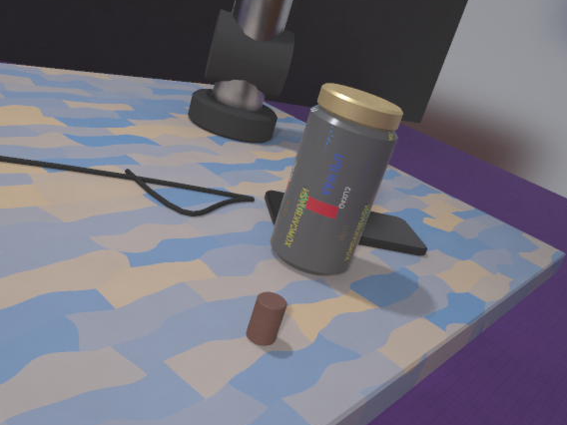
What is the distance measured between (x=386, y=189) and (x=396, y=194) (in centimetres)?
1.5

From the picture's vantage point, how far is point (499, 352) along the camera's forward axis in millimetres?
1705

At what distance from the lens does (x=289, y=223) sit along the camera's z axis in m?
0.409

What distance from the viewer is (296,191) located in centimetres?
40.2

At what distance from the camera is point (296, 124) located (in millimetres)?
870

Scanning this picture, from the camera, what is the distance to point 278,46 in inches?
26.08

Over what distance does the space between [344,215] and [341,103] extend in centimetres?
8.0

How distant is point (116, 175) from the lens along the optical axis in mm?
476

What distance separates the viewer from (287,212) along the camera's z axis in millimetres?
410

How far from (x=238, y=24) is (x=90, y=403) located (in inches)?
20.06

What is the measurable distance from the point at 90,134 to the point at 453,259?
0.377 m

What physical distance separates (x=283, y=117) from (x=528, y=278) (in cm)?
47.8

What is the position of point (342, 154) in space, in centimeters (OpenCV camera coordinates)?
(4.1, -4.0, 37.7)

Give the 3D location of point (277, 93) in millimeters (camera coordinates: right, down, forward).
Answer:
(-7, -148, 691)

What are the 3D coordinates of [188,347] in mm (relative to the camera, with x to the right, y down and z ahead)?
(-51, 73, 301)

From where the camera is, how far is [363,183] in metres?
0.387

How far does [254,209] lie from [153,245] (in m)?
0.132

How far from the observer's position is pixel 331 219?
1.295 ft
